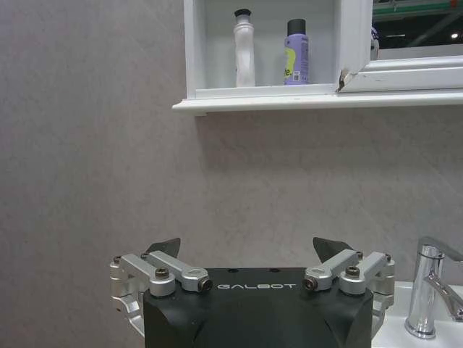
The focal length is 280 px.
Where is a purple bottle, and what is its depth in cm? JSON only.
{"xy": [296, 43], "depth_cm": 50.2}
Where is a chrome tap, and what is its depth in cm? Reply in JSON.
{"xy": [432, 250], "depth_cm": 48.8}
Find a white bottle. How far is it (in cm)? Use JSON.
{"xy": [243, 30], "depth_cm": 52.3}
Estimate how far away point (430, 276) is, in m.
0.50
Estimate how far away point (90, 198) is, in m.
0.70
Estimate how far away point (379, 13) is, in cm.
51.3
